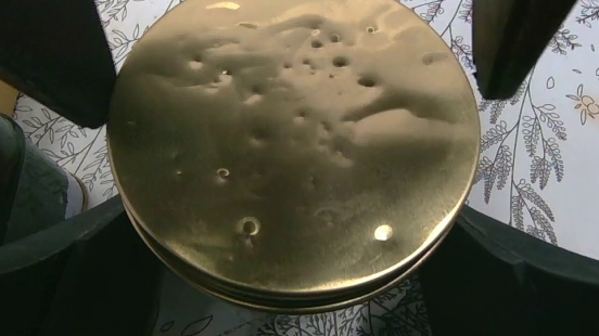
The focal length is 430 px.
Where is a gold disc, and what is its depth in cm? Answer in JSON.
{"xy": [294, 121], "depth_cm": 9.0}
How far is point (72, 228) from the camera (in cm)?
9.4
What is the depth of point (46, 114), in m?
0.168
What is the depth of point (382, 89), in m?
0.094
